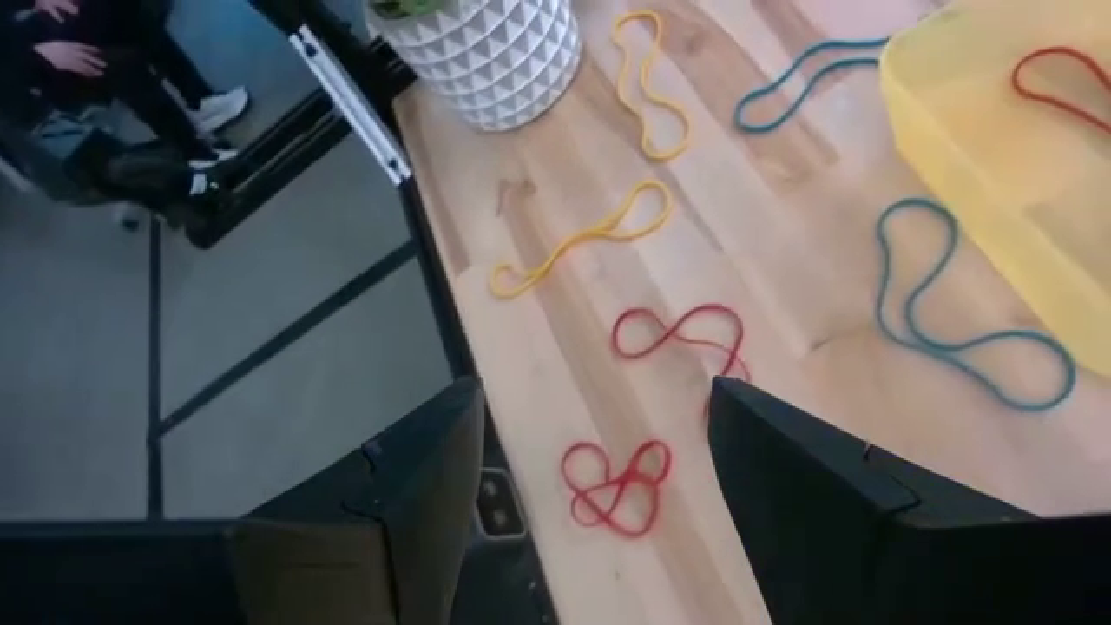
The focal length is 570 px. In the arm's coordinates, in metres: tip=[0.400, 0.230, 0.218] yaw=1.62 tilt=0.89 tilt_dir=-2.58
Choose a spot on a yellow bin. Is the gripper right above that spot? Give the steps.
Yellow bin: at (1009, 157)
Spot straight below the gripper: (800, 489)
Gap right in the image ≈ 0.126 m
Gap up in the image ≈ 0.161 m
Image right, in the arm's axes = (cos(yaw), sin(yaw)) = (cos(1.62), sin(1.62)) = (-0.049, 0.999)
Image up, in the arm's axes = (-sin(yaw), cos(yaw)) = (-0.999, -0.049)
Move = gap right × image right + gap up × image up = 0.126 × (-0.049, 0.999) + 0.161 × (-0.999, -0.049) = (-0.167, 0.118) m
Goal = tip + move = (0.400, 0.230) + (-0.167, 0.118) = (0.233, 0.348) m
Length of the move = √((-0.167)² + 0.118²) = 0.204 m
Lined up (within 0.02 m)? 0.204 ≥ 0.02, so no
